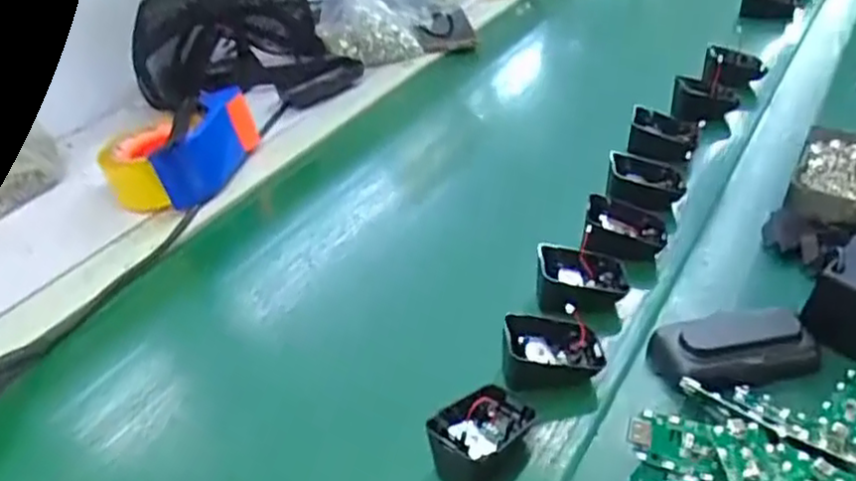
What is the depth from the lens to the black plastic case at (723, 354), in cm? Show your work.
Edge pixels: (648, 360), (816, 340)
True span across the line of sight ≈ 11.6 cm
Apparent span = √((816 − 648)² + (360 − 340)²) = 169 px
Focal length ≈ 680 px
Distance = focal length × true span ÷ apparent span = 680 × 11.6 ÷ 169 = 46.7 cm
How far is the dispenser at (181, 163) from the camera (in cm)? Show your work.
Edge pixels: (113, 193), (254, 119)
True span across the line of sight ≈ 16.2 cm
Apparent span = √((254 − 113)² + (193 − 119)²) = 159 px
Distance = focal length × true span ÷ apparent span = 680 × 16.2 ÷ 159 = 69.3 cm
